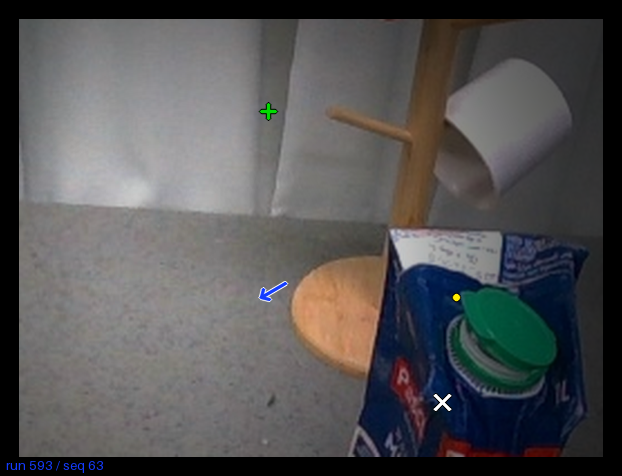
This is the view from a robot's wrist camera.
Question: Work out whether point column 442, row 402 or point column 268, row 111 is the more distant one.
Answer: point column 268, row 111

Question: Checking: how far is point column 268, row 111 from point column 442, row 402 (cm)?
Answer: ~44.6 cm

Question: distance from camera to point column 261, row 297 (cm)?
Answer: ~61.7 cm

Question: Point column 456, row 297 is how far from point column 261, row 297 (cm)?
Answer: ~34.4 cm

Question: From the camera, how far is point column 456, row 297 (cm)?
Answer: ~28.3 cm

